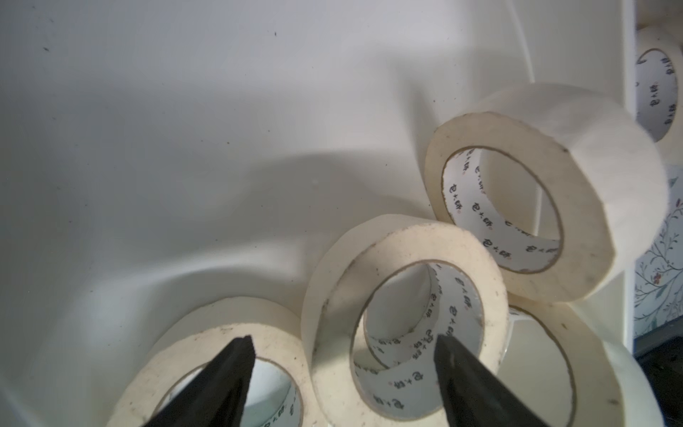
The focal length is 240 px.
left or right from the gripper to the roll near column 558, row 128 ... right
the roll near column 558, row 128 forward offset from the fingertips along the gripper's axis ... 4.1cm
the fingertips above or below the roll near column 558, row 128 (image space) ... below
